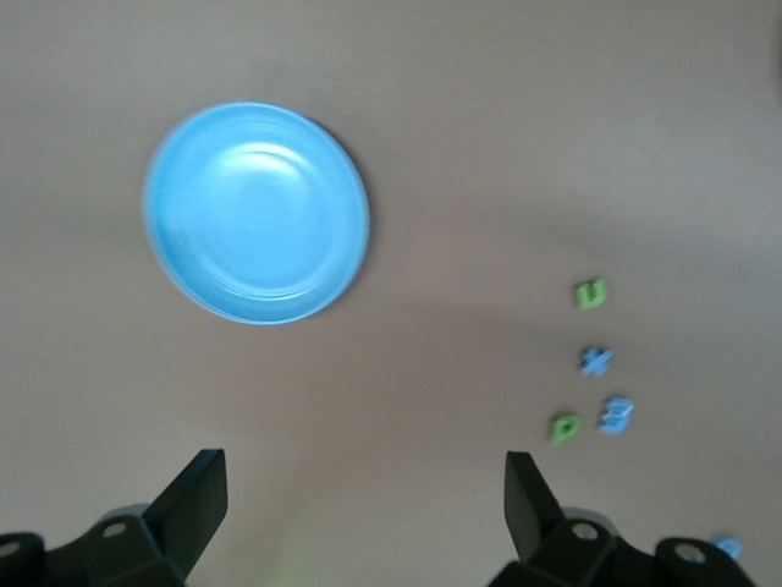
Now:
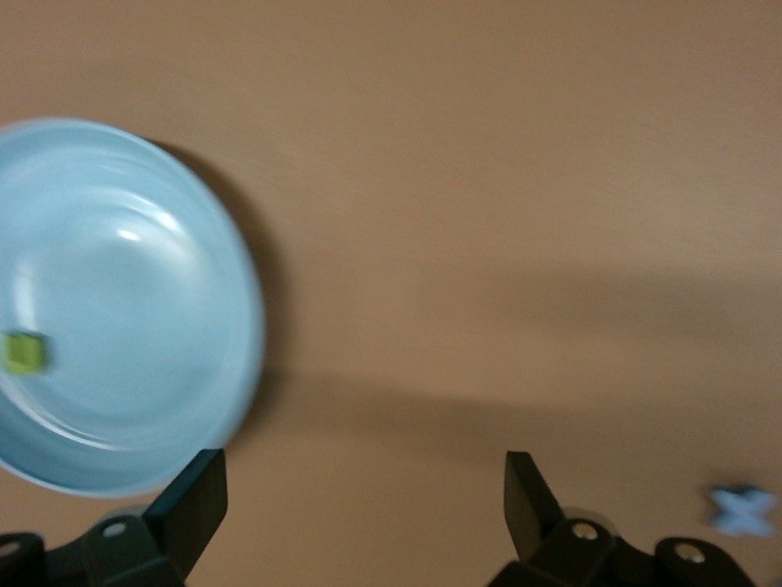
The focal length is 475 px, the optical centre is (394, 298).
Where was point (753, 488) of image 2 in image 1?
[602, 350]
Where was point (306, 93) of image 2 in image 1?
[403, 101]
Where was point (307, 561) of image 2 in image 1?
[361, 370]
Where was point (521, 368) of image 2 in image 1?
[497, 276]
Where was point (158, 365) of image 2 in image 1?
[289, 249]
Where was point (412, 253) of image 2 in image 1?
[449, 205]
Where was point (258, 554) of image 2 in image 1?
[333, 364]
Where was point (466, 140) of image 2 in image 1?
[490, 145]
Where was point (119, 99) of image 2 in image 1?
[285, 83]
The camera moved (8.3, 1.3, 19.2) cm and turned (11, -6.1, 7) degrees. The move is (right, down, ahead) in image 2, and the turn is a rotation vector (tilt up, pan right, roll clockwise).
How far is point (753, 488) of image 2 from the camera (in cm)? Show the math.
Match in image 1: (602, 350)
Lens distortion: small
Corrected for the turn = (602, 350) rotated by (-11, 6.1, -7) degrees = (686, 419)
Disparity in y = 419 - 488 = -69 px
Pixels from centre = 419 - 298 = 121 px
Depth = (focal length × move down - pixels from centre × move ahead) / disparity = (475 × 1.3 - 121 × 19.2) / (-69) = (617.5 - 2323.2) / (-69) = -1705.7 / (-69) = 24.7 cm
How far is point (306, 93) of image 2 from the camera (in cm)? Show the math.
Match in image 1: (403, 101)
Lens distortion: small
Corrected for the turn = (403, 101) rotated by (-11, 6.1, -7) degrees = (434, 198)
Disparity in x = 434 - 306 = 128 px
Pixels from centre = 434 - 394 = 40 px
Depth = (focal length × move right - pixels from centre × move ahead) / disparity = (475 × 8.3 - 40 × 19.2) / 128 = (3942.5 - 768) / 128 = 3174.5 / 128 = 24.8 cm
